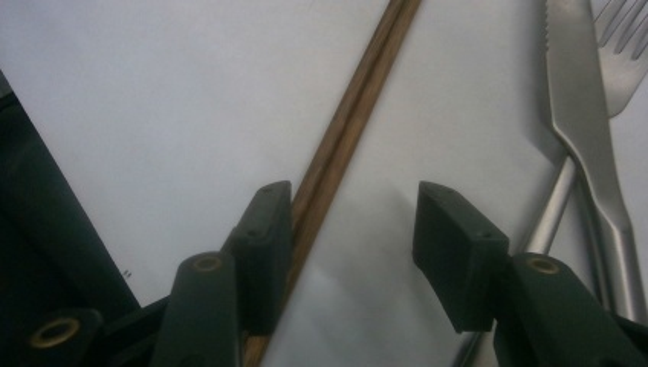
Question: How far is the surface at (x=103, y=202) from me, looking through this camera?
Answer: I'd say 12.7 centimeters.

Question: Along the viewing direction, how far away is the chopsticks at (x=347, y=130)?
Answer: Roughly 12.2 centimeters from the viewpoint.

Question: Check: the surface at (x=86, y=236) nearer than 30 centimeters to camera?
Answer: Yes

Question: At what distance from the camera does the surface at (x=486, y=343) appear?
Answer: Maybe 10.2 centimeters.

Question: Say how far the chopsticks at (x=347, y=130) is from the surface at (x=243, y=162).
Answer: They're about 4.1 centimeters apart.

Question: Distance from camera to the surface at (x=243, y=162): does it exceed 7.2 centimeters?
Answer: Yes

